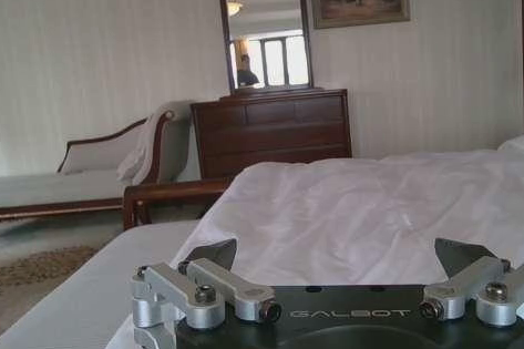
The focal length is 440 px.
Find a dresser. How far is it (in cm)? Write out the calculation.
Pixel: (300, 125)
Endpoints: (197, 140), (347, 118)
Span in the image = √((347 - 197)² + (140 - 118)²) = 152 px
Actual span ≈ 113.7 cm
Depth = focal length × actual span / span in the image = 440 × 113.7 / 152 = 329.1 cm
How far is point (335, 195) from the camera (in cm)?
122.4
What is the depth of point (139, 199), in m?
1.768
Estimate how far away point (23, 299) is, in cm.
218.5
